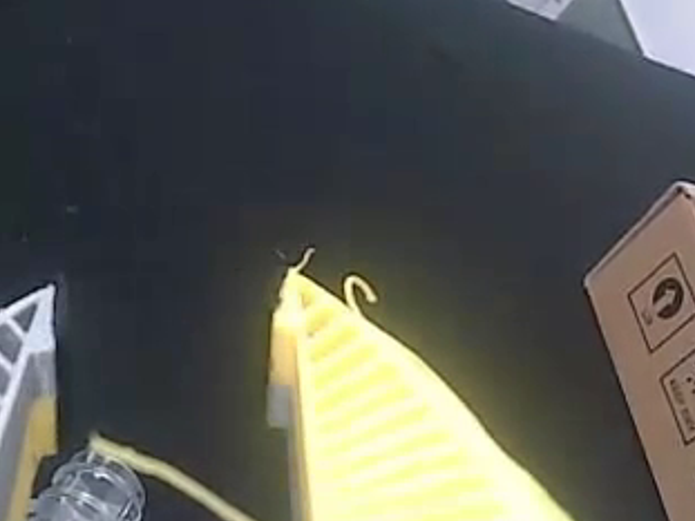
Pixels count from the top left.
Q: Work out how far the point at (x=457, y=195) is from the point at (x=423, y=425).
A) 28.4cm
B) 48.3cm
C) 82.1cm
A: A
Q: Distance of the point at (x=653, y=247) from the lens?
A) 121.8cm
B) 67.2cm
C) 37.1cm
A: C
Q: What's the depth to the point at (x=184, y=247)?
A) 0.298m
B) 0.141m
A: A
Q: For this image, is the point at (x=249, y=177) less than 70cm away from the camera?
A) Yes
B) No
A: A
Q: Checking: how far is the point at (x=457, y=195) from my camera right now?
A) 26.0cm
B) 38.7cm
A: B
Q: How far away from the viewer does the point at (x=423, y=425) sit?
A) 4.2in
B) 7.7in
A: A
